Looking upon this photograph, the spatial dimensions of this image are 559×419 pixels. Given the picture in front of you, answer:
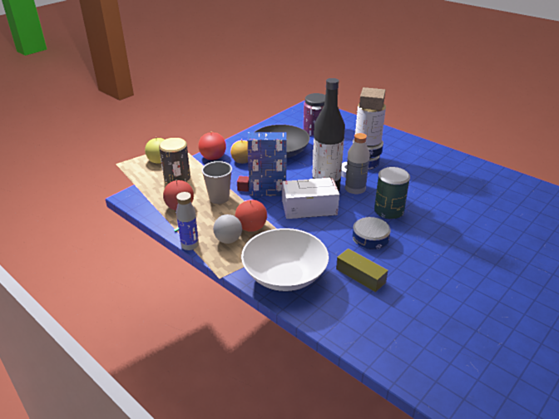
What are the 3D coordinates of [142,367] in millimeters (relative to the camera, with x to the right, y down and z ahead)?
(-444, 512, 1701)

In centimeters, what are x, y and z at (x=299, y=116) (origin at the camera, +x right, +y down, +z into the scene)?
(6.5, -31.0, 176.6)

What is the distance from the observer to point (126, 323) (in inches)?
72.85

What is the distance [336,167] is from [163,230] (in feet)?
1.51

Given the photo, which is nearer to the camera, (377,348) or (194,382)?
(377,348)

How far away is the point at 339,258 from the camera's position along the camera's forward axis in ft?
3.71

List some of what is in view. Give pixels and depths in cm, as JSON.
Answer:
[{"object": "cup", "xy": [218, 184], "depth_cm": 131.0}, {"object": "can", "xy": [175, 160], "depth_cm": 137.7}, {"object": "bottle", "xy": [186, 222], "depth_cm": 116.0}]

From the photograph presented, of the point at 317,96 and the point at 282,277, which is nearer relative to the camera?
the point at 282,277

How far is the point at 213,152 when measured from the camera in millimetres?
1494

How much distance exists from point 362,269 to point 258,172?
1.300 ft

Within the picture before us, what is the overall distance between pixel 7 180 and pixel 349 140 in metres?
1.86

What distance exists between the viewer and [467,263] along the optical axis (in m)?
1.17

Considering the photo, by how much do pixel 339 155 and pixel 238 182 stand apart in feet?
0.90

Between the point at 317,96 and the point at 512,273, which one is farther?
the point at 317,96

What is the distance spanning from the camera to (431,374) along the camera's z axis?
0.94 m

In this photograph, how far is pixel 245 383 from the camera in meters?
1.65

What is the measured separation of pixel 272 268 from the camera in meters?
1.15

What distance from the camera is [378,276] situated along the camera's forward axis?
1086mm
